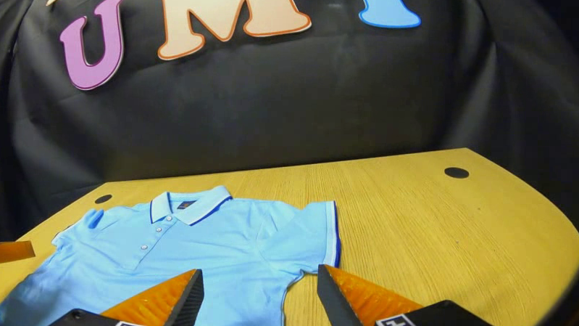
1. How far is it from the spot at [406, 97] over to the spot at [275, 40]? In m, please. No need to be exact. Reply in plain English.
Somewhere around 0.34 meters.
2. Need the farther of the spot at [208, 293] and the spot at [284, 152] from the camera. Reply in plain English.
The spot at [284, 152], by depth.
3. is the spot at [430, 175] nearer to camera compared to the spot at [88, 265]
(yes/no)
No.
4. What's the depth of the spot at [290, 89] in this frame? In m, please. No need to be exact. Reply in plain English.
Depth: 0.49 meters.
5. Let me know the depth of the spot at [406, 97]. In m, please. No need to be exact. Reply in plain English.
About 0.50 meters.
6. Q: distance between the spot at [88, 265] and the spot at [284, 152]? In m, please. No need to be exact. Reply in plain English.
Around 0.48 meters.
